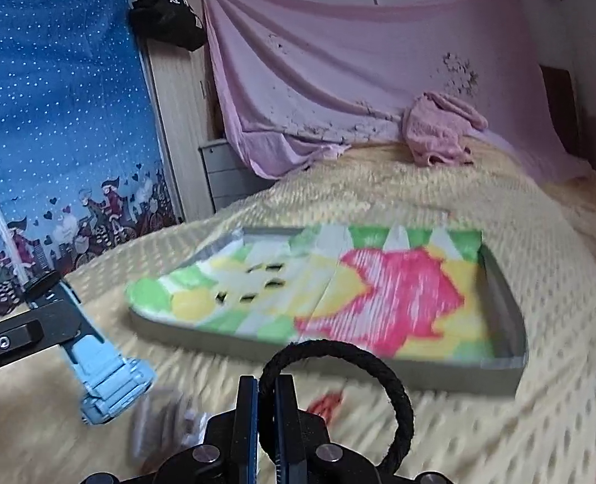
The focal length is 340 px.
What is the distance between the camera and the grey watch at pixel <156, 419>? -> Looks like 8 in.
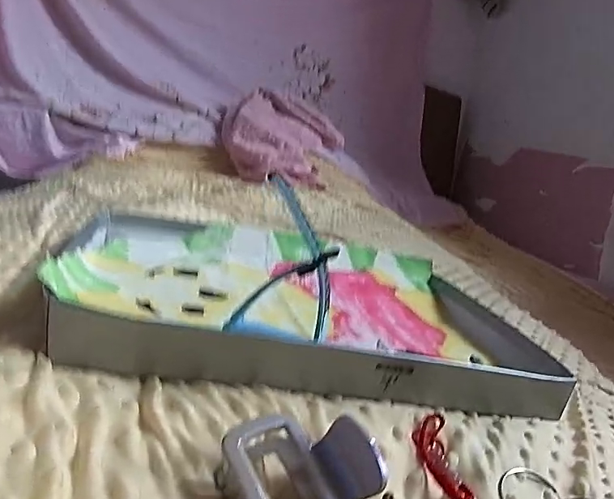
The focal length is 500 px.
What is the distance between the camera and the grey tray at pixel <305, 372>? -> Looks like 10 in.
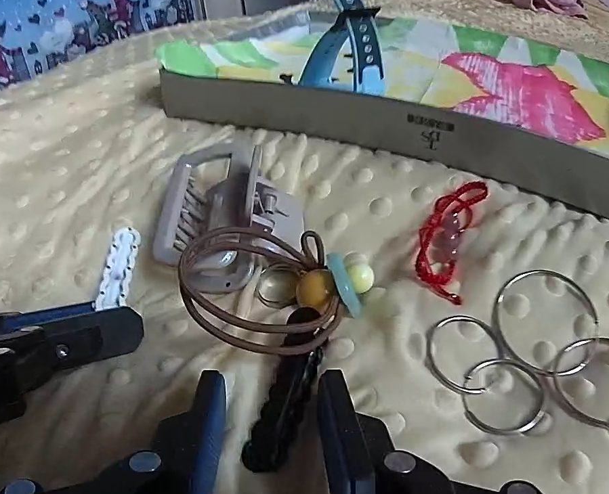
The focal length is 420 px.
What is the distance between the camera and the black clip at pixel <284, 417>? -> Looks like 5 in.
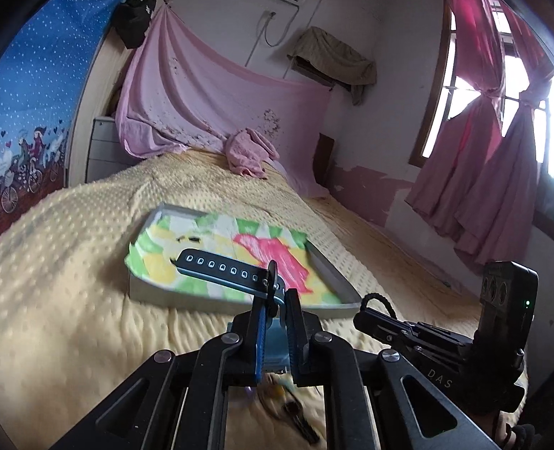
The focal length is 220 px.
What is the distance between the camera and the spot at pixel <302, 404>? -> Looks like 7 in.
